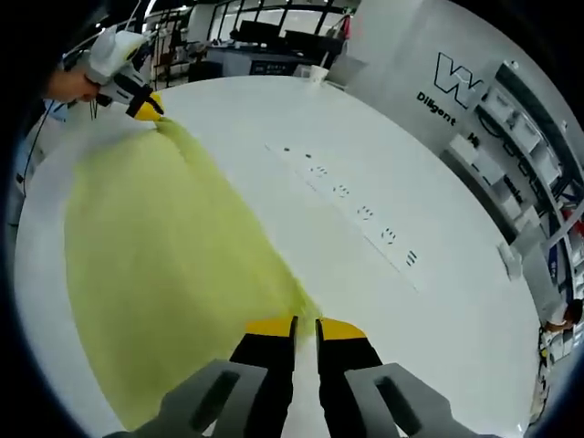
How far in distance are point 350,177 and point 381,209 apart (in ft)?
0.22

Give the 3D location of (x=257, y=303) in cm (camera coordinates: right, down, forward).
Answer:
(-3.5, 5.7, 13.6)

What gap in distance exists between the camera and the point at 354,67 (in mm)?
1436

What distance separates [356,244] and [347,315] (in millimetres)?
79

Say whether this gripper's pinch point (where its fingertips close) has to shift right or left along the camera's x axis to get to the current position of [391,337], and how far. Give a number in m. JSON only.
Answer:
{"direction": "right", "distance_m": 0.073}

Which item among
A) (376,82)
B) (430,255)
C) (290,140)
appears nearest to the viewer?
(430,255)

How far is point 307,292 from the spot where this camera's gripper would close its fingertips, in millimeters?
30

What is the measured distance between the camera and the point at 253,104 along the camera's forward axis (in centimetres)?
34.8

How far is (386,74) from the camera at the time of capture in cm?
156.0

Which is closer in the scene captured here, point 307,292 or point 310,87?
point 307,292

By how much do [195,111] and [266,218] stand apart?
29.3cm

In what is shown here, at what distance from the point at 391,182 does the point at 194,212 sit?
299 millimetres

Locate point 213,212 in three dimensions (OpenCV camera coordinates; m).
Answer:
(-0.085, -0.015, 0.169)

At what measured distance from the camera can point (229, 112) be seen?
30.1cm

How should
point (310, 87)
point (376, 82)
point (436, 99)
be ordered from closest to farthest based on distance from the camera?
point (310, 87)
point (436, 99)
point (376, 82)

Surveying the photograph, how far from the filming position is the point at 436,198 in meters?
0.34

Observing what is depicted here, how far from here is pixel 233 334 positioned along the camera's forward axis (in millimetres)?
116

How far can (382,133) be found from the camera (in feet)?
1.52

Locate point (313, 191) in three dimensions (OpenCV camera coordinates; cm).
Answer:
(1.2, -4.5, 23.1)

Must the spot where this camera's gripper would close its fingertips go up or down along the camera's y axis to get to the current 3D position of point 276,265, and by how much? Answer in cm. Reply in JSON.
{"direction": "up", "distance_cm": 2.4}

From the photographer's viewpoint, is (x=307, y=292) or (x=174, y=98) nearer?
(x=307, y=292)

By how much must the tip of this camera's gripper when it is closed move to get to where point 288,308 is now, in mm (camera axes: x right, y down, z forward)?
(-23, 7, 12)

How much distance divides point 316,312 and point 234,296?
65 mm

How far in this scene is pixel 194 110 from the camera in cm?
28.4

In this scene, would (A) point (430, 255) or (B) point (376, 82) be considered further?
(B) point (376, 82)

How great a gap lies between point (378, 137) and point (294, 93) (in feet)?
0.90

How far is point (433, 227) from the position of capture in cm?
27.5
